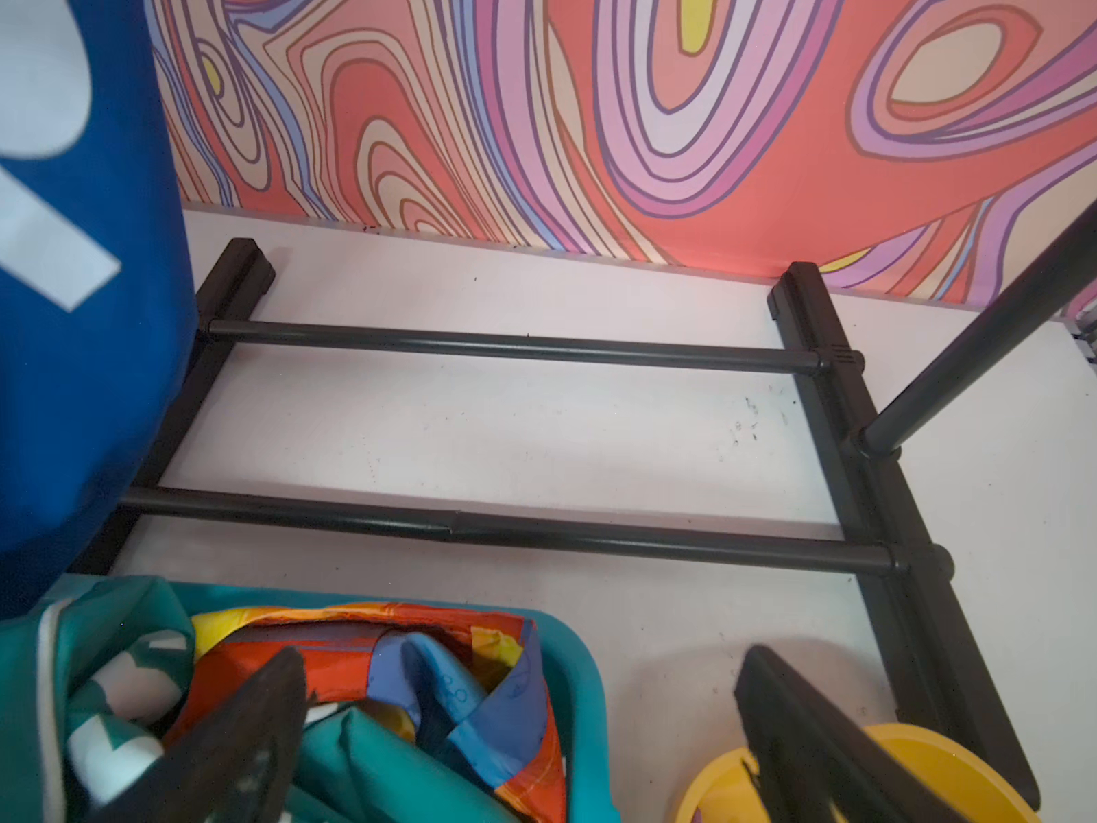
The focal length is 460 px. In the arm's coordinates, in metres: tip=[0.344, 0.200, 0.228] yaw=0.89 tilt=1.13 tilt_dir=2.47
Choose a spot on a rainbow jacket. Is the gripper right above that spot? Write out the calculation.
Rainbow jacket: pixel (468, 684)
Spot straight below the gripper: (523, 728)
Error right in the image: about -0.022 m
Error up in the image: about 0.014 m
Image right, in the arm's axes = (cos(yaw), sin(yaw)) = (cos(0.89), sin(0.89)) = (0.629, 0.777)
Image up, in the arm's axes = (-sin(yaw), cos(yaw)) = (-0.777, 0.629)
Move = error right * image right + error up * image up = -0.022 * (0.629, 0.777) + 0.014 * (-0.777, 0.629) = (-0.025, -0.008) m
Goal = tip + move = (0.344, 0.200) + (-0.025, -0.008) = (0.319, 0.192) m
Length of the move = sqrt((-0.025)^2 + (-0.008)^2) = 0.026 m
Lined up (within 0.02 m)? 0.026 >= 0.02, so no
